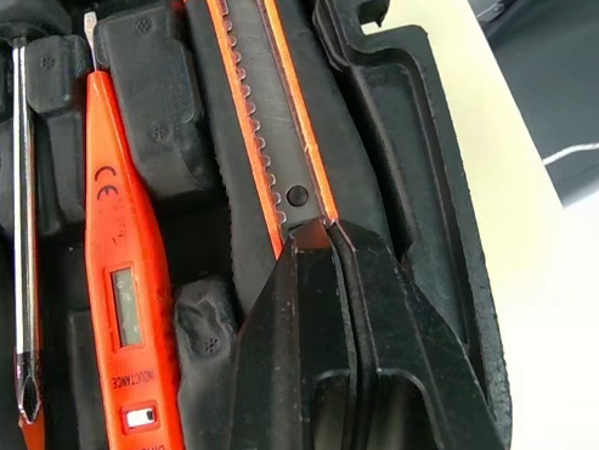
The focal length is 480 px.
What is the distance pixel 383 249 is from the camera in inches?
3.51

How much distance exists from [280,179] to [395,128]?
0.027 m

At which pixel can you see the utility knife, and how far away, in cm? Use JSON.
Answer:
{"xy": [260, 88], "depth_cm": 11.1}

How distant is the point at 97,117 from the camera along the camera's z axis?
114 mm

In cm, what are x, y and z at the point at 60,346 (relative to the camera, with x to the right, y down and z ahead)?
(-5.8, 2.9, 11.5)

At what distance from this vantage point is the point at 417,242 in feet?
0.319

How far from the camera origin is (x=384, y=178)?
10.5 centimetres

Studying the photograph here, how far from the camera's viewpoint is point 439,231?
0.097m

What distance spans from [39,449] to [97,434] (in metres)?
0.014

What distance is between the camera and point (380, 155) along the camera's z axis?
0.343 ft

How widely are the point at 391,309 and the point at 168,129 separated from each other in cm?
6.8

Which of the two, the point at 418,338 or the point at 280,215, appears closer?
the point at 418,338

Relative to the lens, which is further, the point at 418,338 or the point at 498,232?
the point at 498,232

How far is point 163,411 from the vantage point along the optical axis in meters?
0.099

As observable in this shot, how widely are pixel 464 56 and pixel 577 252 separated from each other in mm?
58

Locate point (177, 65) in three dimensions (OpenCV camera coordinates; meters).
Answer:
(-0.029, -0.038, 0.112)

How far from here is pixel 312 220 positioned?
0.102 metres

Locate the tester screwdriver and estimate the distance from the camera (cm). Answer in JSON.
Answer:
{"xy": [119, 283], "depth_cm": 10.5}
